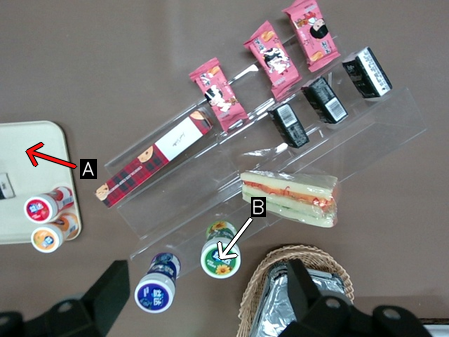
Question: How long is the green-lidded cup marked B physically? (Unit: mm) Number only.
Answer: 89

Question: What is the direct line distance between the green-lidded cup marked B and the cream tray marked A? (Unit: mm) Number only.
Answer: 492

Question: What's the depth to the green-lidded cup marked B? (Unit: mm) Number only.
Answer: 366

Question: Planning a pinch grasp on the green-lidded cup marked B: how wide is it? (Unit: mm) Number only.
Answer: 51

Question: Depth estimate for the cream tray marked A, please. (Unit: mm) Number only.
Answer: 572

